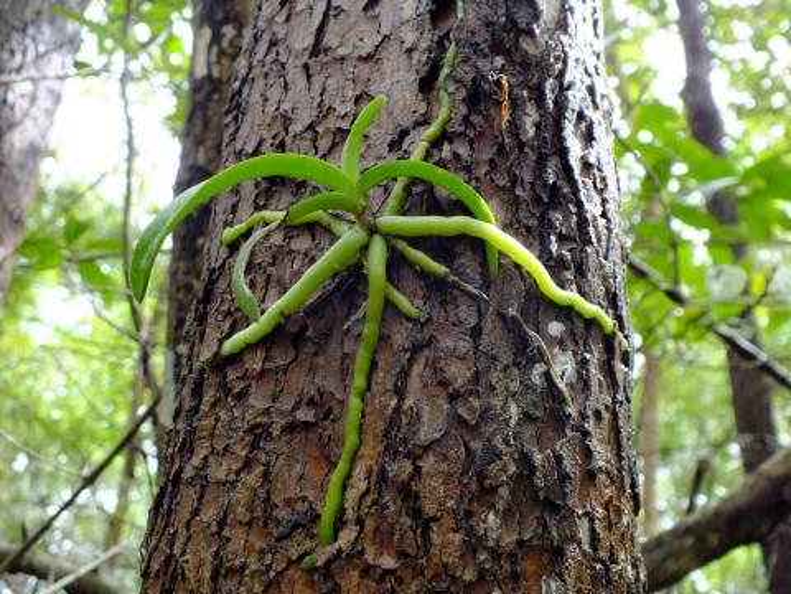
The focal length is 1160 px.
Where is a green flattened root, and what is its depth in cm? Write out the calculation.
Position in the image: (503, 246)
Edge pixels: (381, 216), (613, 322)
Size in the image = √((613 − 381)² + (322 − 216)²) = 255 px
Real size ≈ 8.8 cm
Distance from the camera = focal length × real size ÷ size in the image = 1160 × 8.8 ÷ 255 = 40.0 cm
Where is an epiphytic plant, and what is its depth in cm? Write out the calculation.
Position in the image: (353, 251)
Edge pixels: (135, 281), (516, 241)
Size in the image = √((516 − 135)² + (281 − 241)²) = 383 px
Real size ≈ 13.1 cm
Distance from the camera = focal length × real size ÷ size in the image = 1160 × 13.1 ÷ 383 = 39.7 cm
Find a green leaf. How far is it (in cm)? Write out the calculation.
Position in the image: (219, 185)
Edge pixels: (132, 254), (318, 159)
Size in the image = √((318 − 132)² + (254 − 159)²) = 209 px
Real size ≈ 6.9 cm
Distance from the camera = focal length × real size ÷ size in the image = 1160 × 6.9 ÷ 209 = 38.3 cm
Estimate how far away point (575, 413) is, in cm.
40.2
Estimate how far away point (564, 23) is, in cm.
46.5
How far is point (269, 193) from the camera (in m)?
0.45
